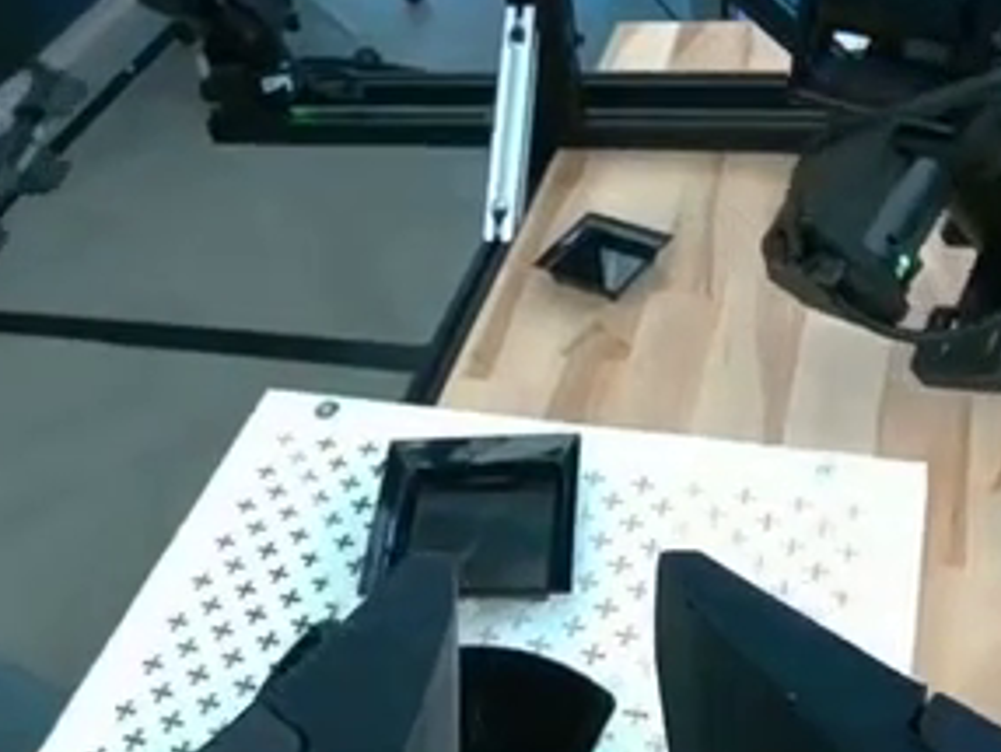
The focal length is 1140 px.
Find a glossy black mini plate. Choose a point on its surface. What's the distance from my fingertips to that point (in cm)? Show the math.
Where the fingertips would meet: at (586, 612), depth ≈ 10.9 cm
Glossy black mini plate: at (474, 491), depth ≈ 35.8 cm
Ahead = object depth - fingertip depth = 35.8 - 10.9 = 24.9 cm
Right of the fingertips ≈ -1.1 cm
Down from the fingertips ≈ 0.4 cm
Straight-line distance = √(ahead² + right² + down²) = √(24.9² + (-1.1)² + 0.4²) = 24.9 cm
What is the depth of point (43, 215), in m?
2.725
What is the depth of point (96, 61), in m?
3.321
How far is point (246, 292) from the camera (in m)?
2.334
